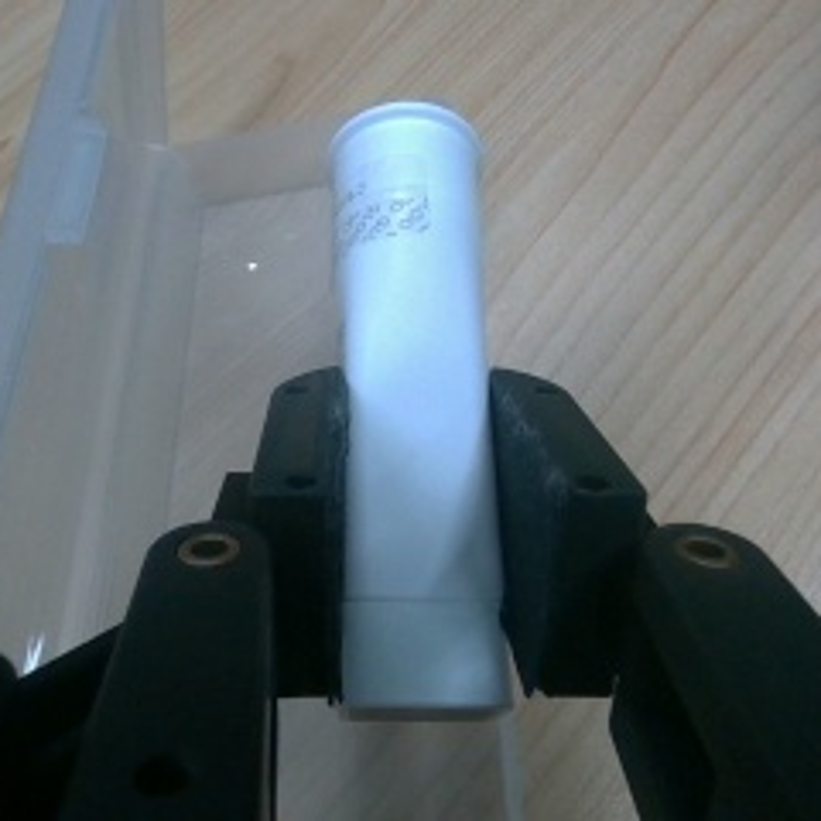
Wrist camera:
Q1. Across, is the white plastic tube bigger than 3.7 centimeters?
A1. no

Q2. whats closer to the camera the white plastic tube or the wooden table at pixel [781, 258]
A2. The white plastic tube is closer to the camera.

